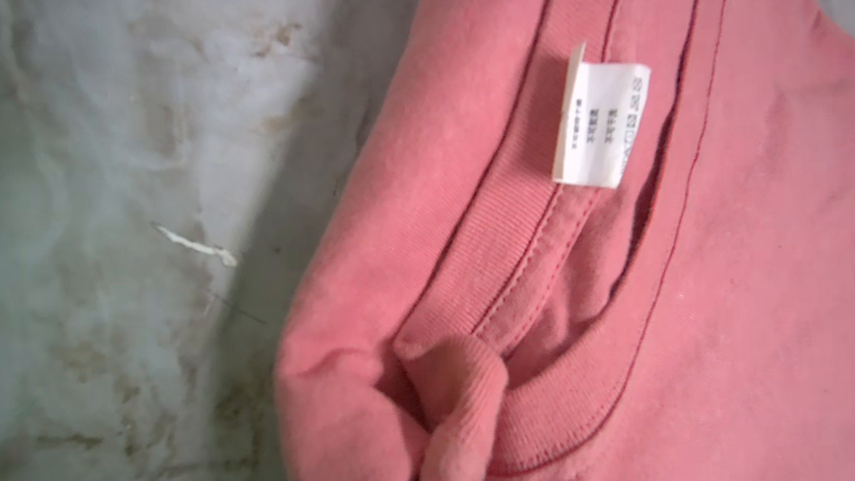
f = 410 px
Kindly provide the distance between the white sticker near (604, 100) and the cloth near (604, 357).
I'd say 2 inches.
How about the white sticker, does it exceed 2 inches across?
Nope.
